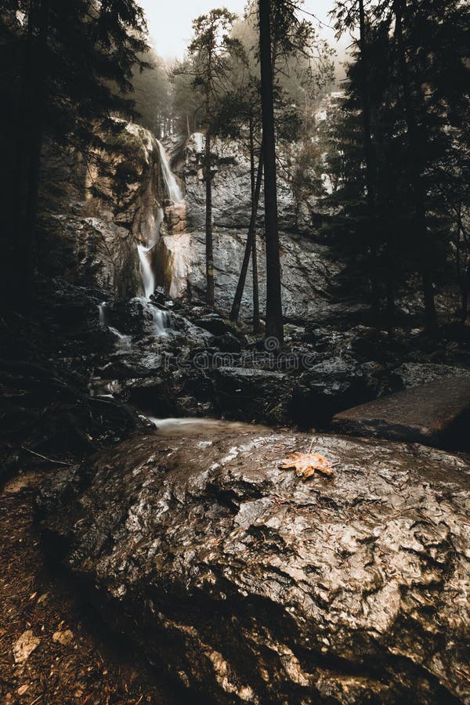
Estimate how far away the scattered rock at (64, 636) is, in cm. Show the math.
Edges: (52, 637), (73, 637)
Real size ≈ 10.7 cm
Apparent size = 73 - 52 = 21 px
Focal length ≈ 290 px
Depth = focal length * real size / apparent size = 290 * 10.7 / 21 = 147.8 cm
